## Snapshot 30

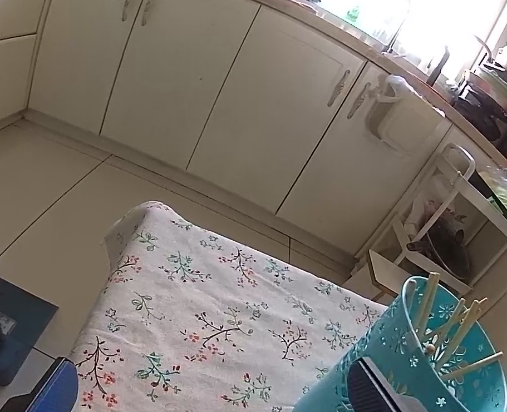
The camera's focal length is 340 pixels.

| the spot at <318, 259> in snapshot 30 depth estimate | 1.362 m |
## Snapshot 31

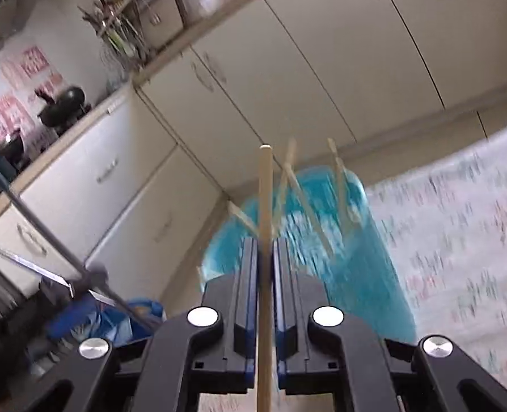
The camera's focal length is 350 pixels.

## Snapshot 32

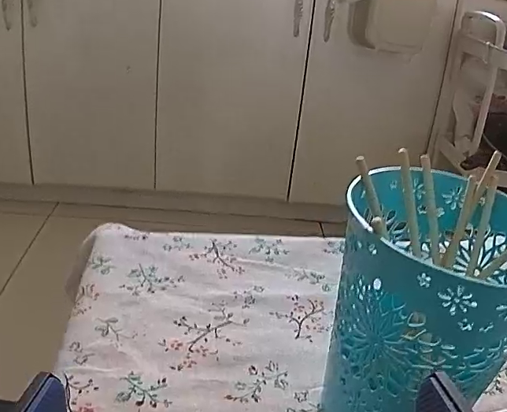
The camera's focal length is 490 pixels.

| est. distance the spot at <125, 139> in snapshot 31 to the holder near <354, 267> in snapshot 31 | 1.383 m |
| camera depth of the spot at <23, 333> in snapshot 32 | 0.915 m |
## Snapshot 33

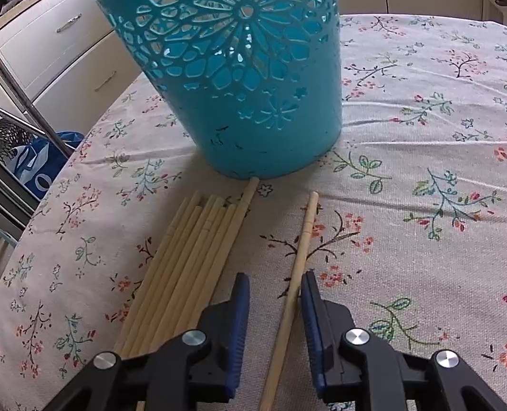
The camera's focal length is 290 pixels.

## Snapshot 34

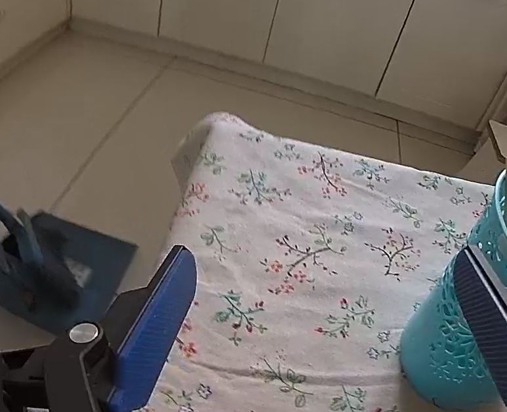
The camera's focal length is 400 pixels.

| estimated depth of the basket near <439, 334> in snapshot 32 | 0.218 m |
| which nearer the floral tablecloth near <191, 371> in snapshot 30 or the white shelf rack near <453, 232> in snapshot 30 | the floral tablecloth |
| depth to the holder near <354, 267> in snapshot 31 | 0.194 m |
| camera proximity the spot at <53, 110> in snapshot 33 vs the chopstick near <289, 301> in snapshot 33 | the chopstick near <289, 301> in snapshot 33 |
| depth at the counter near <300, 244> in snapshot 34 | 0.346 m |
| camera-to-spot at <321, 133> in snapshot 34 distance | 1.179 m |
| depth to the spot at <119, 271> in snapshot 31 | 1.257 m |
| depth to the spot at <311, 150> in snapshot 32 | 1.307 m |
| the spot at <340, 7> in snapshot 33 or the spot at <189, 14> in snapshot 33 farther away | the spot at <340, 7> in snapshot 33 |
